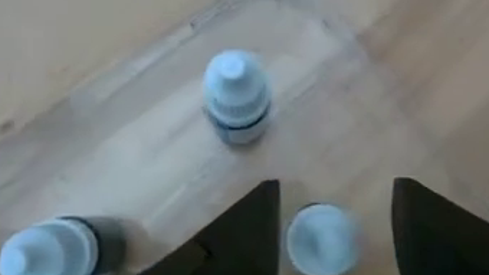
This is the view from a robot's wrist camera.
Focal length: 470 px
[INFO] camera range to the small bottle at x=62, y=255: 0.108 meters
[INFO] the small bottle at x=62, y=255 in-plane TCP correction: left by 0.061 meters, down by 0.012 meters
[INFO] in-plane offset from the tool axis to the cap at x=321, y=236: left by 0.000 meters, down by 0.008 meters
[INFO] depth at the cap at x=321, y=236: 0.108 meters
